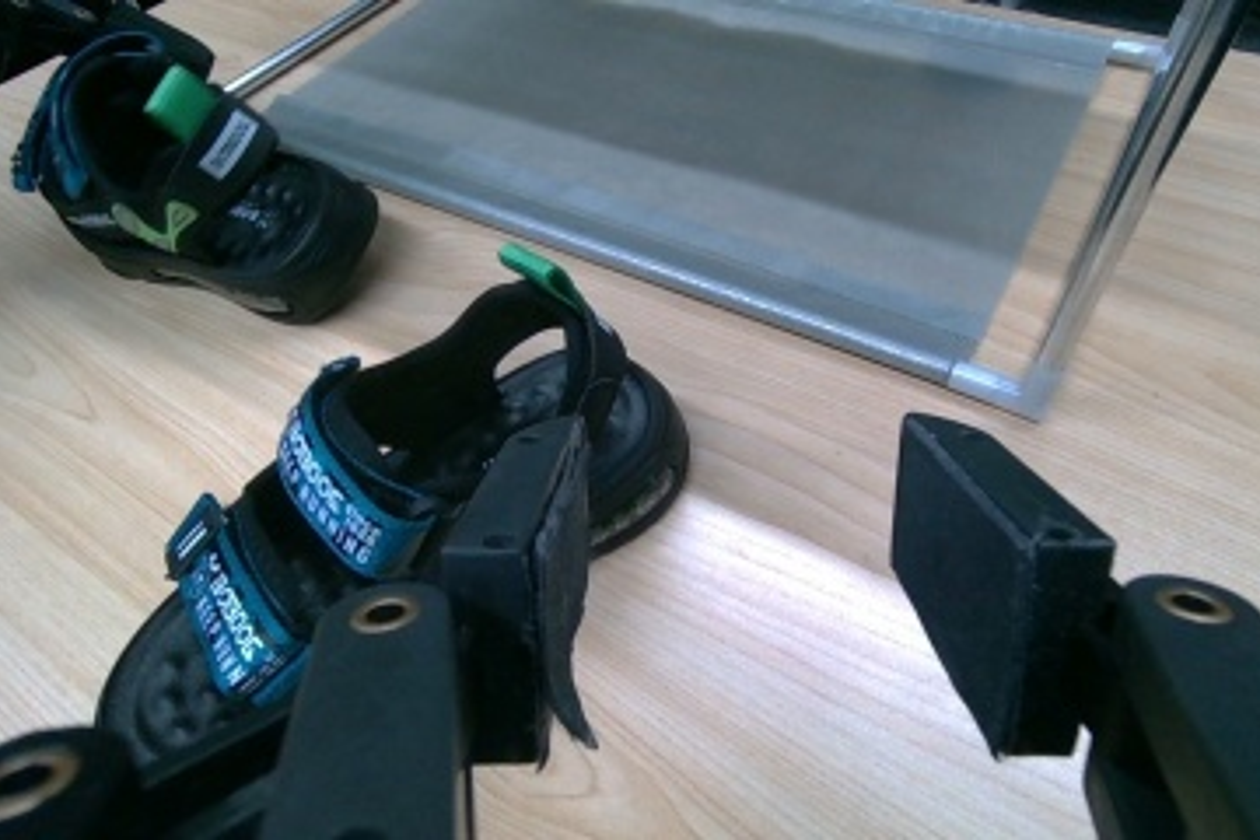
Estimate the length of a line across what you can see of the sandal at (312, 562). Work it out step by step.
Real span ~ 16.9 cm
Edge pixels: (100, 704), (624, 355)
Apparent span = sqrt((624 - 100)**2 + (704 - 355)**2) = 630 px
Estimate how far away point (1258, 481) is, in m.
0.256
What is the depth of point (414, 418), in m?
0.240
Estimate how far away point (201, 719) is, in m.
0.198
